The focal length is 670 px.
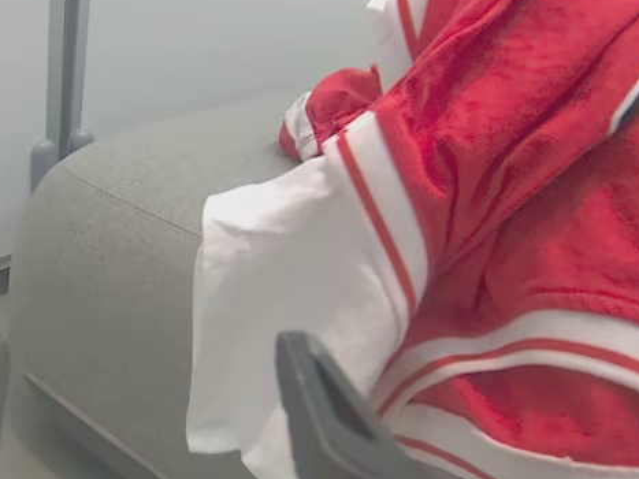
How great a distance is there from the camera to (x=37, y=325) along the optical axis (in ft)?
1.902

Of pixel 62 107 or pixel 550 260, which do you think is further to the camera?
pixel 62 107

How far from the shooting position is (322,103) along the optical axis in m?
0.545

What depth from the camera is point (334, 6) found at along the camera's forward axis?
4.536 feet

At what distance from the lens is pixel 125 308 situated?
51.0 cm

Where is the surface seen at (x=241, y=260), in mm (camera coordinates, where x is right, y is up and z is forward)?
(-25, -7, 221)

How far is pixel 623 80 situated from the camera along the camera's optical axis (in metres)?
0.198

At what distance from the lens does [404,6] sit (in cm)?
23.6

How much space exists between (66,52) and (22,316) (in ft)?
1.310

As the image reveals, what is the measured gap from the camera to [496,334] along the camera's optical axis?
0.736 feet

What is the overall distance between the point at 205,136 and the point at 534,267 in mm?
448

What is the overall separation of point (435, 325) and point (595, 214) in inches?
2.53

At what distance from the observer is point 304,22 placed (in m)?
1.313

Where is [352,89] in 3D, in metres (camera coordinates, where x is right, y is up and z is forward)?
(0.023, 0.115, 0.540)

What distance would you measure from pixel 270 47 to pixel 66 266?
80.8 centimetres

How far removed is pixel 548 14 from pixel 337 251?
0.088 metres

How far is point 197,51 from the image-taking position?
1065mm

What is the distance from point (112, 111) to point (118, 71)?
5.8cm

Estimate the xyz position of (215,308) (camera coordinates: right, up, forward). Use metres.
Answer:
(-0.035, -0.024, 0.227)
